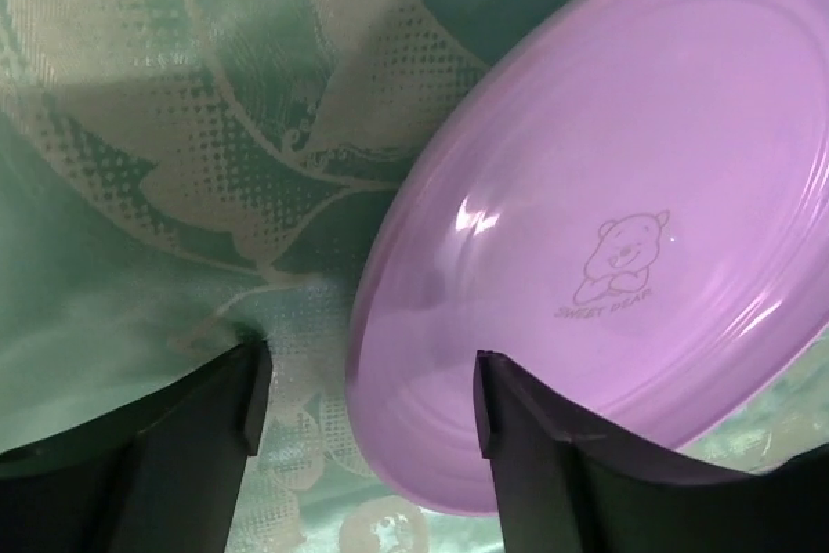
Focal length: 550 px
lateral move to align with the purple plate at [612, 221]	Right by 7.4 cm.
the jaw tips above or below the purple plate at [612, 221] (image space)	Below.
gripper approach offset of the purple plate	4.1 cm.
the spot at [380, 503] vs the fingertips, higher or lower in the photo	Lower.
